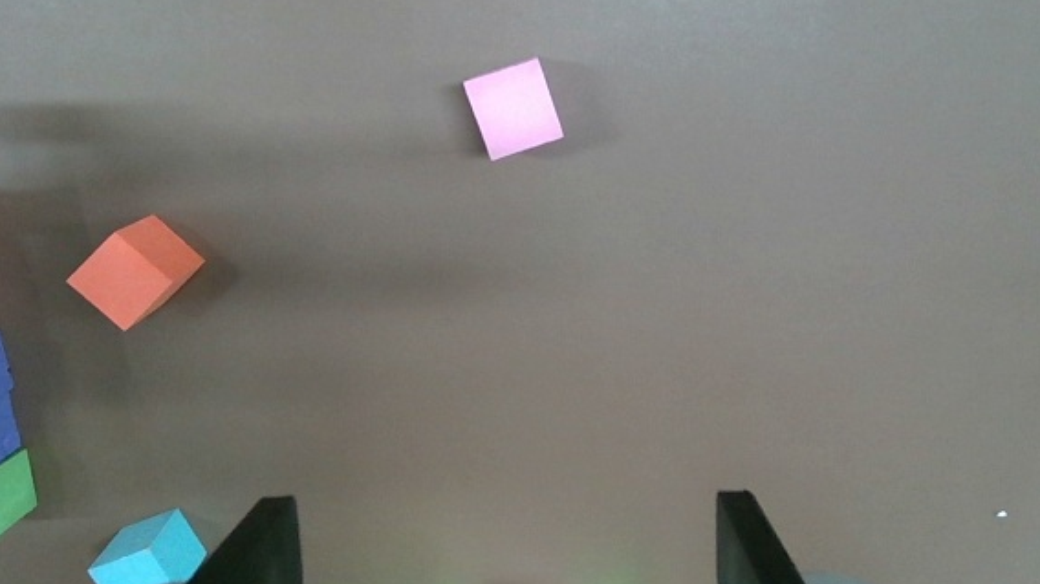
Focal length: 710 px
Q: In three-dimensional space, how far apart are the orange block seen at [136, 270] and the pink block seen at [509, 99]?
A: 332 mm or so.
Q: In the real world, how wide is the pink block seen at [509, 99]?
A: Probably around 58 mm.
Q: Report the depth value at the orange block seen at [136, 270].
A: Its depth is about 567 mm.
Q: Is it the pink block seen at [509, 99] or the green block seen at [0, 497] that's farther from the camera?
A: That's the green block.
